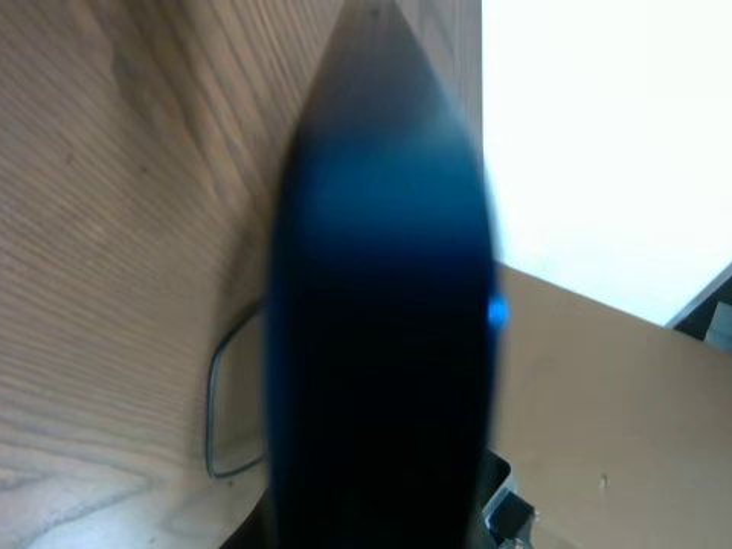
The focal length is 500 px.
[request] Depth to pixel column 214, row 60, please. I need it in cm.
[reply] About 25.0 centimetres.
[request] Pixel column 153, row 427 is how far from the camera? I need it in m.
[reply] Roughly 0.333 metres.
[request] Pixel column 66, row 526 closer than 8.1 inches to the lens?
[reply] No.
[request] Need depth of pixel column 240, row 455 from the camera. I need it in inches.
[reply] Roughly 18.3 inches from the viewpoint.
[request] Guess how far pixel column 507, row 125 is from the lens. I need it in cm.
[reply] Looks like 66.6 centimetres.
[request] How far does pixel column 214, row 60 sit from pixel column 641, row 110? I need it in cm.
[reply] I'd say 47.6 centimetres.
